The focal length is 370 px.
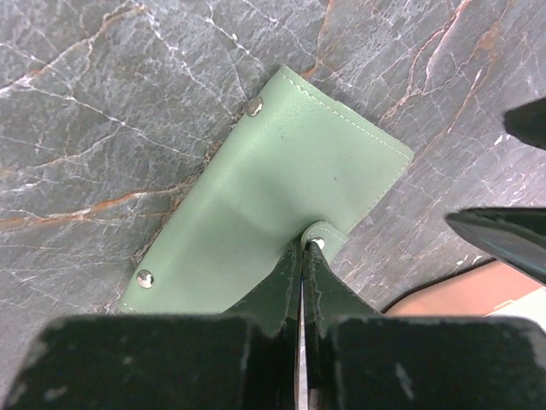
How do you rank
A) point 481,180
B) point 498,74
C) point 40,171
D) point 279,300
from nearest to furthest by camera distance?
point 279,300 < point 40,171 < point 498,74 < point 481,180

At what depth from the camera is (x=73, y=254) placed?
133 mm

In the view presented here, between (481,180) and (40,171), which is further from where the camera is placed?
(481,180)

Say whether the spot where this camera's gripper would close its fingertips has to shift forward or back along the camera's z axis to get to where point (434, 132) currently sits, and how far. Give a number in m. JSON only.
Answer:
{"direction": "forward", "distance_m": 0.023}

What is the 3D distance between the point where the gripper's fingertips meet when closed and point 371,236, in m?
0.074

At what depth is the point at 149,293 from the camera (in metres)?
0.144

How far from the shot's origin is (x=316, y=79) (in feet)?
0.417

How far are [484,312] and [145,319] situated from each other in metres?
0.299

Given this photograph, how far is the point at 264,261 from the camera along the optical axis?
5.95 inches

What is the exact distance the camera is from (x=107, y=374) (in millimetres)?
32

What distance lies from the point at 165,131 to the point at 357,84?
71 mm

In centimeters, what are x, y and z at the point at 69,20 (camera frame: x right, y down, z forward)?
(-4.7, -4.3, 9.0)

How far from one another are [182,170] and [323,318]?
0.252ft

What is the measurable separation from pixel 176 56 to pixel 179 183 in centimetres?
4.3

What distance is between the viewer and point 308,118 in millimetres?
122

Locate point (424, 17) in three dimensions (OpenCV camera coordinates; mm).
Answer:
(55, -68, 128)

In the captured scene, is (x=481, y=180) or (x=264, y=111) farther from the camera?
(x=481, y=180)

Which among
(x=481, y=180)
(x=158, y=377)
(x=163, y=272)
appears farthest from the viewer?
(x=481, y=180)

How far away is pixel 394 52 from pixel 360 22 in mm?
21

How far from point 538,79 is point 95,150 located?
20.8 cm

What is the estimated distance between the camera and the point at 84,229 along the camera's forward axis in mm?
128

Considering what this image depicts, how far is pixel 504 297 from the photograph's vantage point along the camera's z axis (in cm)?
28.1

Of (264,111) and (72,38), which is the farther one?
(264,111)

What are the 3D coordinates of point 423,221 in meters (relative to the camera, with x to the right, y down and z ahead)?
(0.094, 0.010, 0.222)

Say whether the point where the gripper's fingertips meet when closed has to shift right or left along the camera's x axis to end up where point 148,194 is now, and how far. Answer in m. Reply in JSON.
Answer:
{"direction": "left", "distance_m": 0.054}

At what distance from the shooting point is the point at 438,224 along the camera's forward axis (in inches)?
9.20

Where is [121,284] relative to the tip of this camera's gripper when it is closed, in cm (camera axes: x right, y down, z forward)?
(-7.1, 1.4, 0.2)
